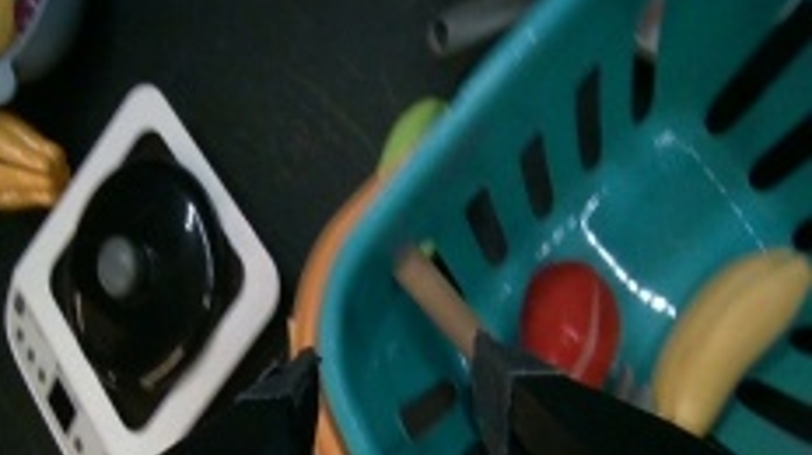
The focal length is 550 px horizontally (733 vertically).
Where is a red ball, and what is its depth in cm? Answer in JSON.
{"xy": [572, 320], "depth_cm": 26.5}
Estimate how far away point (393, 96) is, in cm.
34.2
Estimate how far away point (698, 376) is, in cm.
25.4
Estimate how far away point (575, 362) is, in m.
0.261
